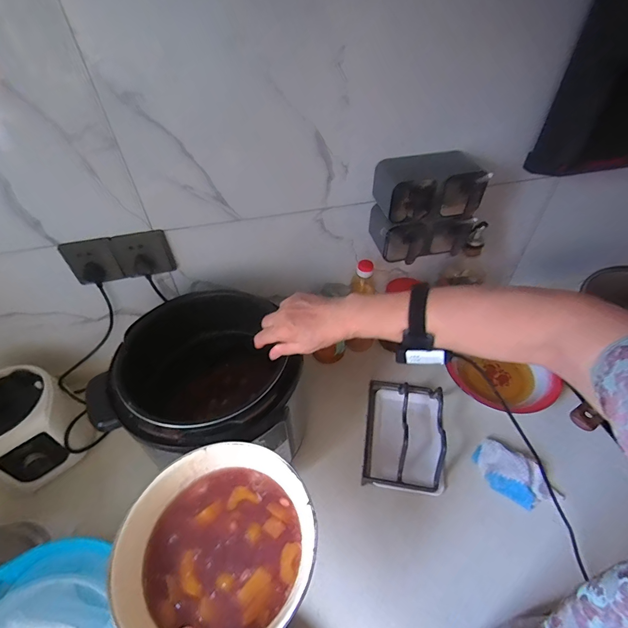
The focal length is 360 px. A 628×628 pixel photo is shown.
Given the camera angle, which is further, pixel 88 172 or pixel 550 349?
pixel 88 172

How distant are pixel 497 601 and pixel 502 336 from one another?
0.461 metres

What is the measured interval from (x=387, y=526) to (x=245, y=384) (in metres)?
0.356

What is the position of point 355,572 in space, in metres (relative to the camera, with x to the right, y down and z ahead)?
(0.065, 0.408, 0.571)

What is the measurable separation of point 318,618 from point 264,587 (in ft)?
0.795

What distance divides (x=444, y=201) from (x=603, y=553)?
64.5 cm

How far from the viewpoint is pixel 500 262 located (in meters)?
0.965

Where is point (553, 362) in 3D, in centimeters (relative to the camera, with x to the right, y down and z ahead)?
(23.3, 4.7, 35.1)

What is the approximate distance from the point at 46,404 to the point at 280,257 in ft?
1.709

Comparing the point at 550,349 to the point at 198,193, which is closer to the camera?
the point at 550,349

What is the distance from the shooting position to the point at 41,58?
442mm

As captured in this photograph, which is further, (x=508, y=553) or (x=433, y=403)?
(x=433, y=403)

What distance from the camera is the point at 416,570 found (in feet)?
1.893

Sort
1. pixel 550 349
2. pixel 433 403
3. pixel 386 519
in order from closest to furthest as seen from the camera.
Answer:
pixel 550 349 → pixel 386 519 → pixel 433 403

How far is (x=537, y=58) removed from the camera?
18.29 inches

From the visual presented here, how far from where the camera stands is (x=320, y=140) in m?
0.587

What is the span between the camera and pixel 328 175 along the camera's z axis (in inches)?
24.84

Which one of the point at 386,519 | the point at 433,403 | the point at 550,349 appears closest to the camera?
the point at 550,349

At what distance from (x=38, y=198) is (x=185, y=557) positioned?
54.6 centimetres

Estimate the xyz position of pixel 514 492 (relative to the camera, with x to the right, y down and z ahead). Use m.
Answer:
(0.355, 0.317, 0.641)

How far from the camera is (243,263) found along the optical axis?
84.9cm

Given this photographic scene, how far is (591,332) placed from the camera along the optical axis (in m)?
0.322

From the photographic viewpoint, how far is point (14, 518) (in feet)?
2.090
